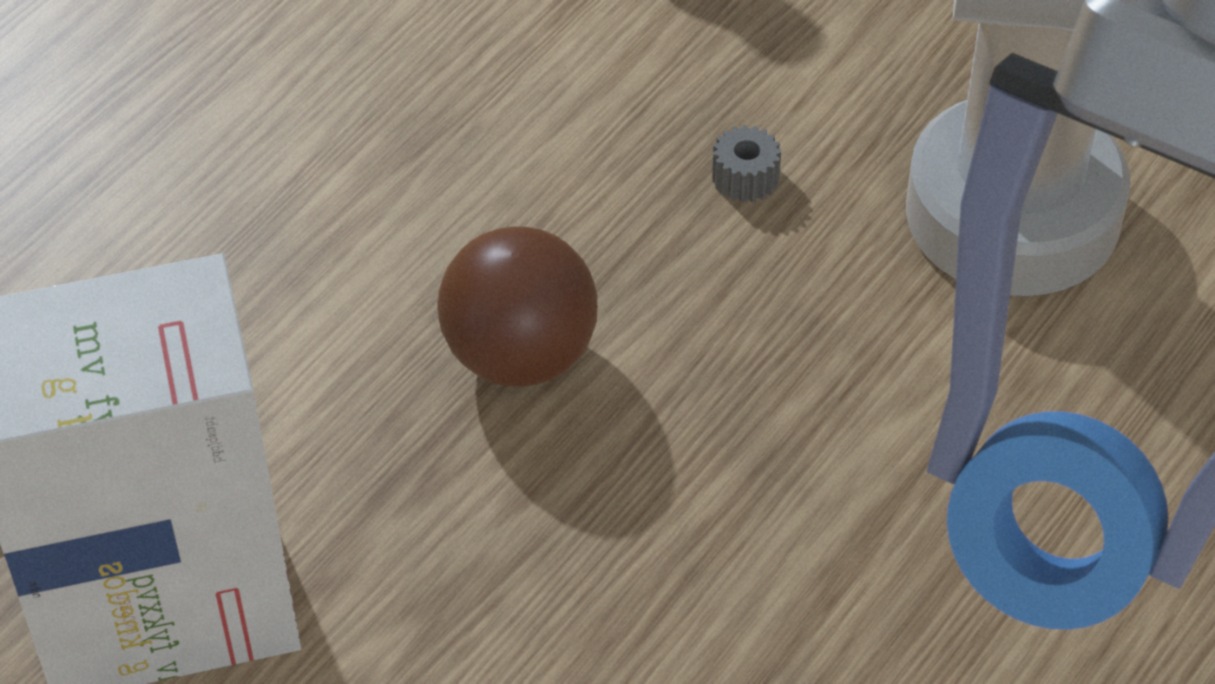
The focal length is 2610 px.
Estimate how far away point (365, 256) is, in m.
1.143
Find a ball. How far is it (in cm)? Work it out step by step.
Position in the image: (517, 305)
Opposite edges: (437, 306), (597, 306)
Span in pixels = 597 - 437 = 160 px
Actual span ≈ 6.5 cm
Distance from the camera = focal length × actual span / span in pixels = 2610 × 6.5 / 160 = 106.0 cm
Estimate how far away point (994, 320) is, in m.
0.726
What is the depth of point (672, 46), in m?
1.221
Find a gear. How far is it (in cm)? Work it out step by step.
Position in the image: (746, 163)
Opposite edges: (744, 201), (748, 128)
Span in pixels = √((748 - 744)² + (201 - 128)²) = 73 px
Actual span ≈ 3.3 cm
Distance from the camera = focal length × actual span / span in pixels = 2610 × 3.3 / 73 = 118.0 cm
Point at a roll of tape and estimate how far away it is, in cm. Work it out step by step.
Position in the image: (1029, 568)
Opposite edges: (994, 606), (1122, 435)
Span in pixels = √((1122 - 994)² + (606 - 435)²) = 214 px
Actual span ≈ 6.3 cm
Distance from the camera = focal length × actual span / span in pixels = 2610 × 6.3 / 214 = 76.8 cm
